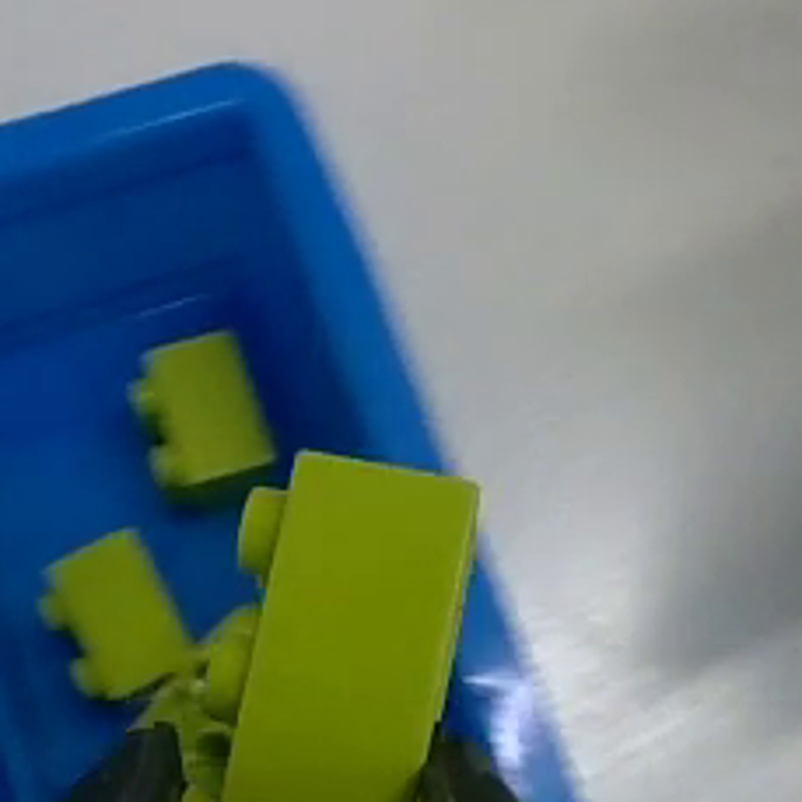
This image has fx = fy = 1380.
Operator: Measure longest side of the yellow-green lego located at column 215, row 450. A rough figure will do. Write numbers in words.
Robot: Four centimetres
Operator: distance camera the yellow-green lego located at column 215, row 450
A rough figure will do. Write numbers in words.
Robot: Twenty-nine centimetres
Operator: Can the hand, opened 4 centimetres, get around the yellow-green lego located at column 215, row 450? (yes/no)
Robot: Yes
